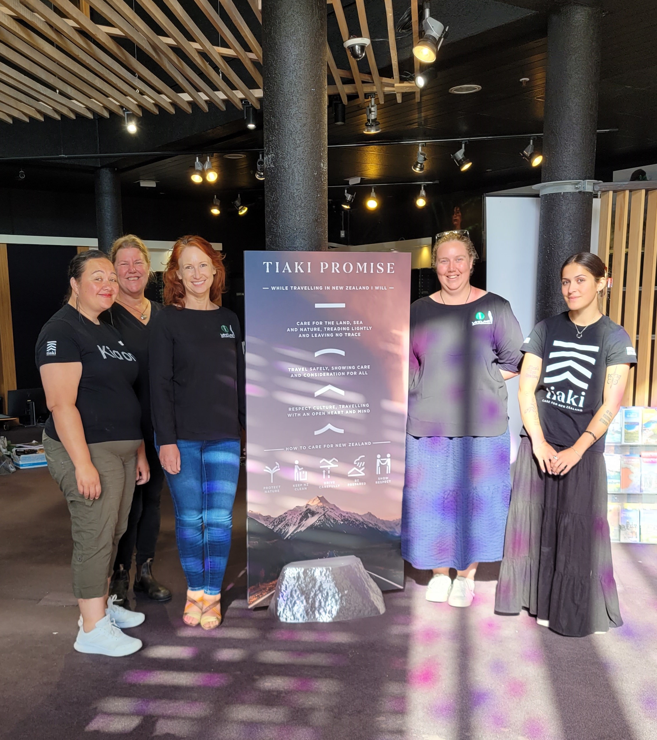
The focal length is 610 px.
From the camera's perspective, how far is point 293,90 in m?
2.59

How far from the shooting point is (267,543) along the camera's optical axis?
2676 mm

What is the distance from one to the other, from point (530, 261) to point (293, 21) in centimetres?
189

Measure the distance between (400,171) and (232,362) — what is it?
6277 mm

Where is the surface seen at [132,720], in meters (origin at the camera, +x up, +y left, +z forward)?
(-1.19, 0.66, 2.07)

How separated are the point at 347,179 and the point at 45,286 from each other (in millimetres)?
4513

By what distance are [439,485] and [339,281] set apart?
1.06 meters

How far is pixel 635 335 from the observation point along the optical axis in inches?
149

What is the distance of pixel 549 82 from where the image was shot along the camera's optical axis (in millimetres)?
3252

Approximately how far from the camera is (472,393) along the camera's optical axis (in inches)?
108

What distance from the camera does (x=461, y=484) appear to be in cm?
285

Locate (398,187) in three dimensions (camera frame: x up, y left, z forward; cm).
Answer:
(277, -106, 927)

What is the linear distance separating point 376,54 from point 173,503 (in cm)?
317

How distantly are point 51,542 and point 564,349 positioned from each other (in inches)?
125

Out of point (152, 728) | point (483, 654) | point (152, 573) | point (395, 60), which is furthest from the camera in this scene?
point (395, 60)

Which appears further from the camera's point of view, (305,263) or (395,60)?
(395,60)

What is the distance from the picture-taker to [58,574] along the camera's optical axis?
3314 millimetres

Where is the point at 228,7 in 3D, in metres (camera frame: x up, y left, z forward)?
(1.91, 0.53, 3.24)

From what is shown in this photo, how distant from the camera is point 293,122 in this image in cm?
260

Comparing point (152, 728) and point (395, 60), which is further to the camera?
point (395, 60)

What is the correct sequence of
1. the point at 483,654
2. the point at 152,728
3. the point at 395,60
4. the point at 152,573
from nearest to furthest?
the point at 152,728
the point at 483,654
the point at 152,573
the point at 395,60

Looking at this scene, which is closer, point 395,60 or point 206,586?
point 206,586

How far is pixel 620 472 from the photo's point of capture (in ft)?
12.0
